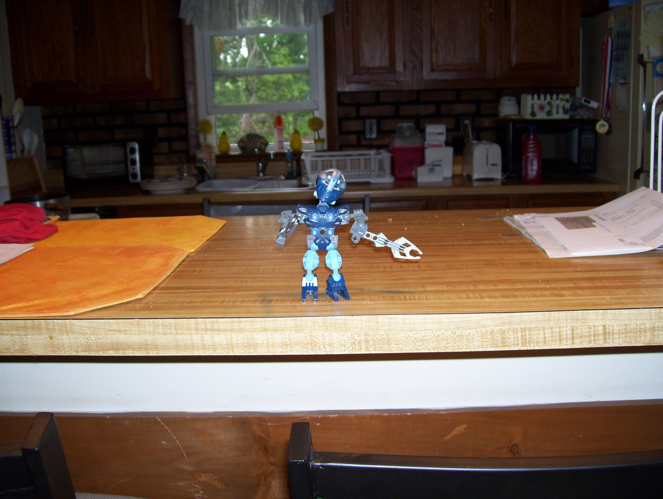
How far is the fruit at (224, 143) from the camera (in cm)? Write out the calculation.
Opposite edges: (221, 131), (228, 153)
True span ≈ 12.2 cm
Span in the image = √((228 − 221)² + (153 − 131)²) = 23 px
Focal length ≈ 690 px
Distance from the camera = focal length × true span ÷ span in the image = 690 × 12.2 ÷ 23 = 366.0 cm
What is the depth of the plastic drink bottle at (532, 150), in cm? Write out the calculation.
Opposite edges: (531, 124), (531, 183)
True span ≈ 28.7 cm
Span in the image = 183 − 124 = 59 px
Distance from the camera = focal length × true span ÷ span in the image = 690 × 28.7 ÷ 59 = 335.6 cm
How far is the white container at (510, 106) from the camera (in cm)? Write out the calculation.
Opposite edges: (498, 107), (519, 108)
True span ≈ 10.9 cm
Span in the image = √((519 − 498)² + (108 − 107)²) = 21 px
Distance from the camera = focal length × true span ÷ span in the image = 690 × 10.9 ÷ 21 = 358.1 cm
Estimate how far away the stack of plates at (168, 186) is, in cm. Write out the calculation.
Opposite edges: (140, 187), (196, 184)
True span ≈ 28.1 cm
Span in the image = √((196 − 140)² + (187 − 184)²) = 56 px
Distance from the camera = focal length × true span ÷ span in the image = 690 × 28.1 ÷ 56 = 346.2 cm
